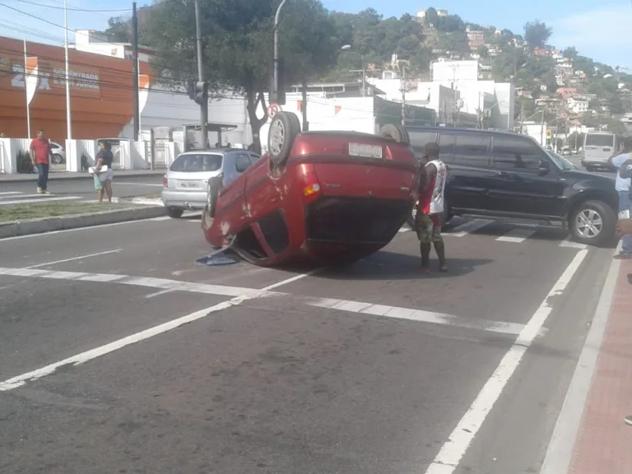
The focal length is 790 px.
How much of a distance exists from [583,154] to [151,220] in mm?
34579

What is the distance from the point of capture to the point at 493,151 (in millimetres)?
15761

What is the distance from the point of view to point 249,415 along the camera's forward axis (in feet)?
18.1

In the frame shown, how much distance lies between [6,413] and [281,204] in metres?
4.95

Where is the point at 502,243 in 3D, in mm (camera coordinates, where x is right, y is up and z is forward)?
(3504, -116, 14817)

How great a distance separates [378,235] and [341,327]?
265cm

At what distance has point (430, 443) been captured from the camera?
5120 millimetres

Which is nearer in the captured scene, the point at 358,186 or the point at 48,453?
the point at 48,453

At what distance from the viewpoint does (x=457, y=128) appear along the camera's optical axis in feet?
53.5

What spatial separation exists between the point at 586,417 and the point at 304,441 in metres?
2.00

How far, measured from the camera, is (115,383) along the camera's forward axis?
6055mm

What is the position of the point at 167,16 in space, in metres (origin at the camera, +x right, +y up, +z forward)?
(-7.73, 11.50, 41.22)

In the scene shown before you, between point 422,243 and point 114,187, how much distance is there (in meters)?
20.2

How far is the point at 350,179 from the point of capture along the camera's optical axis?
943 cm

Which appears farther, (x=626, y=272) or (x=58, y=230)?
(x=58, y=230)

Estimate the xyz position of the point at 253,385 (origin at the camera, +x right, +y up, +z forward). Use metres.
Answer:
(-0.49, -1.15, 6.12)

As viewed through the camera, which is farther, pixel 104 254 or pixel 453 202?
pixel 453 202

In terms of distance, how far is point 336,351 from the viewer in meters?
7.07

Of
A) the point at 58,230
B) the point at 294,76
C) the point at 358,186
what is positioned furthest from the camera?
the point at 294,76

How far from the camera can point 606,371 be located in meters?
6.52

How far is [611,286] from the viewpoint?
10.4 meters

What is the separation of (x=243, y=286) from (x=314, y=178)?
5.46 feet

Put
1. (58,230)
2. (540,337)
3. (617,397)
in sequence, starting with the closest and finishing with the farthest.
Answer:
(617,397)
(540,337)
(58,230)
